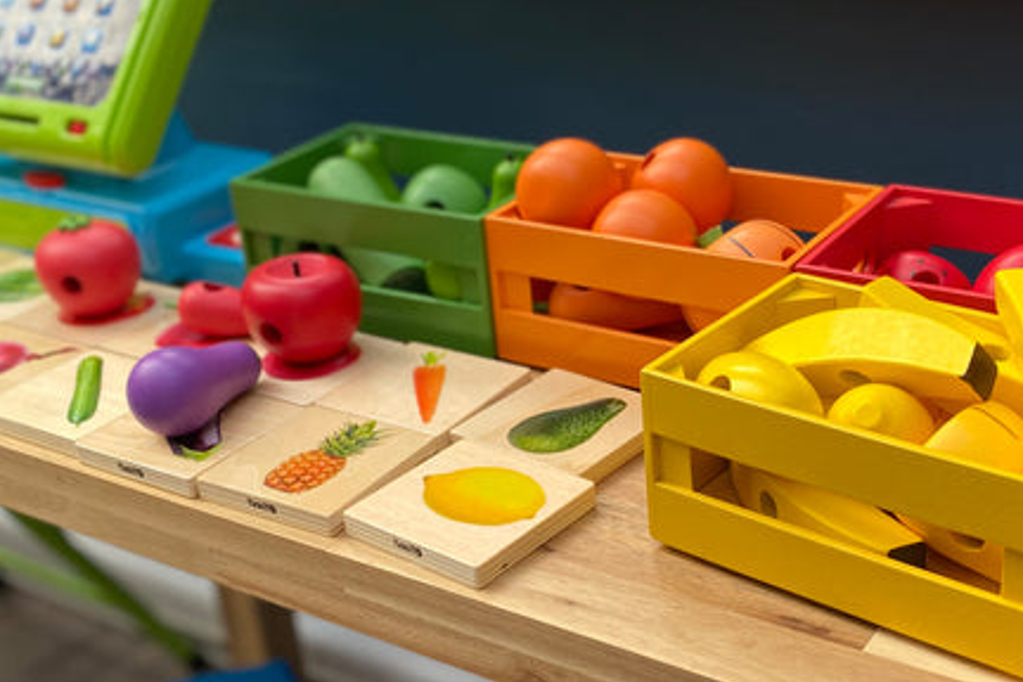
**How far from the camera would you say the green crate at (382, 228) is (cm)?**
Depth: 91.1 cm.

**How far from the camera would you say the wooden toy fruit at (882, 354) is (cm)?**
Depth: 72.0 cm.

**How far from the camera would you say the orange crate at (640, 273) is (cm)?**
Depth: 84.1 cm.

